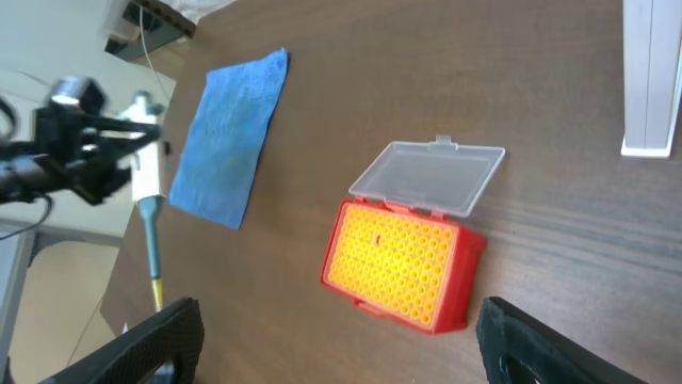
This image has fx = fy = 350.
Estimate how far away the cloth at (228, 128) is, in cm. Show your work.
Physical size ≈ 30.1 cm
Edges: (202, 217), (249, 62)
Size in pixels = √((249 − 202)² + (217 − 62)²) = 162 px
Distance = focal length × physical size / size in pixels = 350 × 30.1 / 162 = 65.0 cm
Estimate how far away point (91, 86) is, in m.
0.39
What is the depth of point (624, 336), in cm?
22.3
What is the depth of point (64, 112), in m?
0.35
